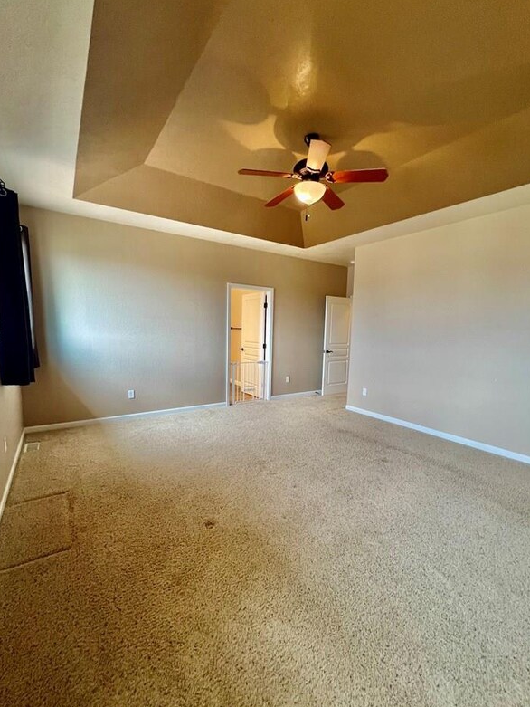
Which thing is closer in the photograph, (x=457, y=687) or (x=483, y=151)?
(x=457, y=687)

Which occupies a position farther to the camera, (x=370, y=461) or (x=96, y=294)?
(x=96, y=294)

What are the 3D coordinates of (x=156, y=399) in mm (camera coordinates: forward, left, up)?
(4804, 1681, -729)

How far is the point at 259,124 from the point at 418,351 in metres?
3.38

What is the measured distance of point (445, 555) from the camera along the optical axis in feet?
6.23

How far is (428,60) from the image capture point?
2130 mm

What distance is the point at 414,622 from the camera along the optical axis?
1442mm

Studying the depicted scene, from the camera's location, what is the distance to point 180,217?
409cm

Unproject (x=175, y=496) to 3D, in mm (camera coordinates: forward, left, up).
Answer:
(2516, 737, -1181)

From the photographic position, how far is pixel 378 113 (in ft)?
8.66

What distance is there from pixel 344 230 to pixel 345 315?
2.39 m

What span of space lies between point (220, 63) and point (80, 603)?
132 inches

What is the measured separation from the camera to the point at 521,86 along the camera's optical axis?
7.53ft

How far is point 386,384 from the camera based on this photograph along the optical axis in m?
4.83

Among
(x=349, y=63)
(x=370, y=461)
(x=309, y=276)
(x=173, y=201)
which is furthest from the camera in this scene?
(x=309, y=276)

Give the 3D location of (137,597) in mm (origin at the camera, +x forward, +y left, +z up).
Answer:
(1552, 656, -1254)

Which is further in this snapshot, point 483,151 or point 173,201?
point 173,201

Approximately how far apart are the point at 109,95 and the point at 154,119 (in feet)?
1.74

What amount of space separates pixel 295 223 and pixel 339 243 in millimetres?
779

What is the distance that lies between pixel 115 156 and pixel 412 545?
13.5 feet

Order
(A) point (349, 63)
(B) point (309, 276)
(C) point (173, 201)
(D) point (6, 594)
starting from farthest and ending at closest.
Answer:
(B) point (309, 276), (C) point (173, 201), (A) point (349, 63), (D) point (6, 594)

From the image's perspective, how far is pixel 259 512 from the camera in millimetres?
2313

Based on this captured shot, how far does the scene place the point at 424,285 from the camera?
433 centimetres
